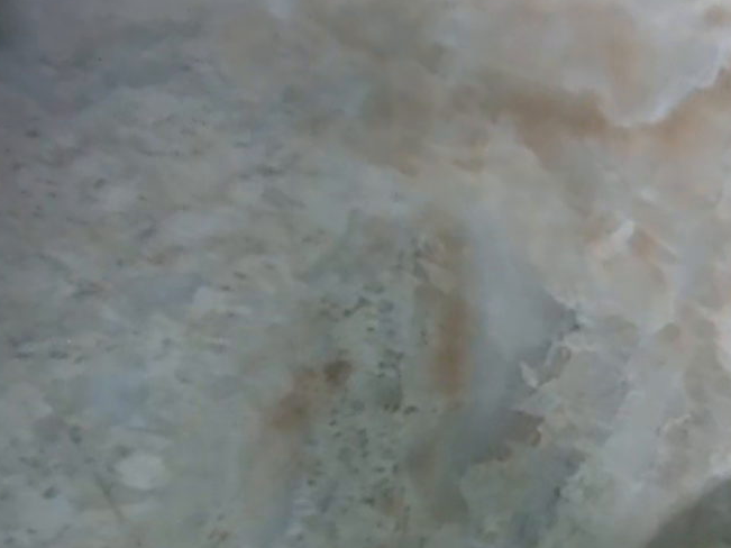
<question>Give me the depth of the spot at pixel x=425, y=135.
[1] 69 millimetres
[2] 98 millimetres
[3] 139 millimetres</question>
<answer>2</answer>
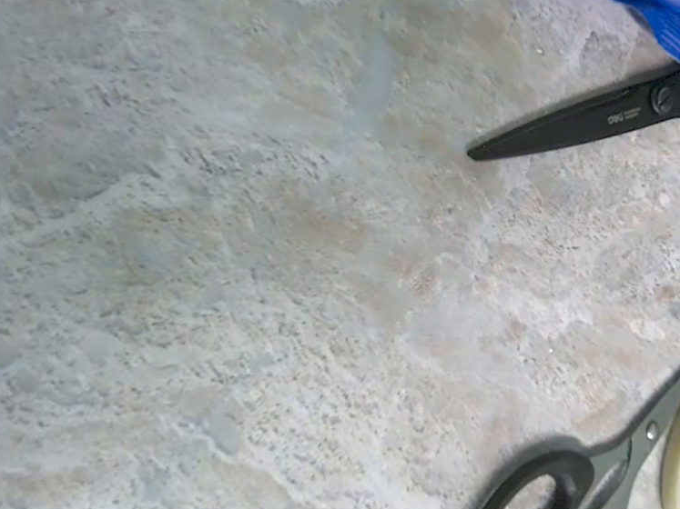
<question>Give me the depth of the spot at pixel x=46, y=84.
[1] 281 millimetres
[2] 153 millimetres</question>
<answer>2</answer>
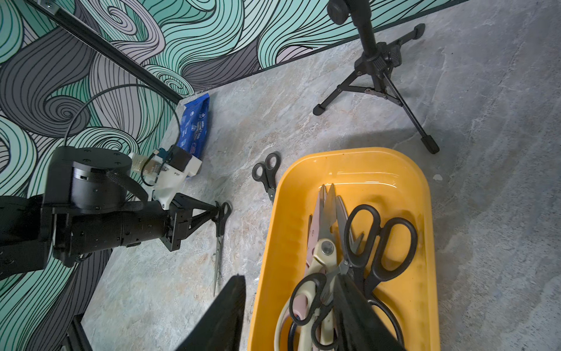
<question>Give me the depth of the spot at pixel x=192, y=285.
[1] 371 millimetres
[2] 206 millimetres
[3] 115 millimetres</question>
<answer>1</answer>
